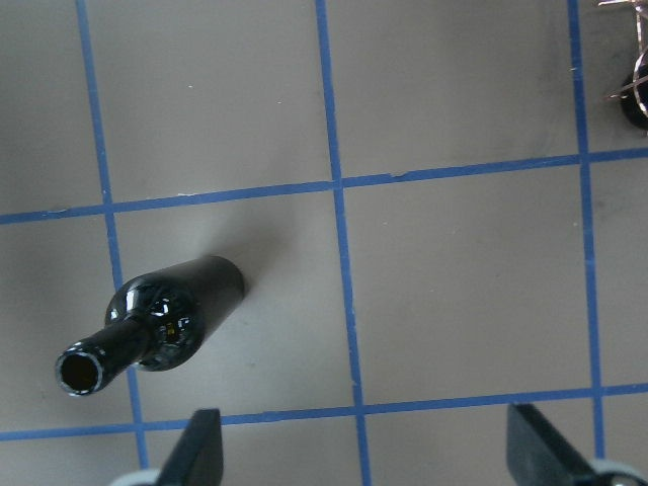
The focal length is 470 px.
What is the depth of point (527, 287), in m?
0.474
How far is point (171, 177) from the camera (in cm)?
48.3
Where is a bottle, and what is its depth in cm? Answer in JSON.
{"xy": [165, 311], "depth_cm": 32.4}
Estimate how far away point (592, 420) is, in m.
0.482
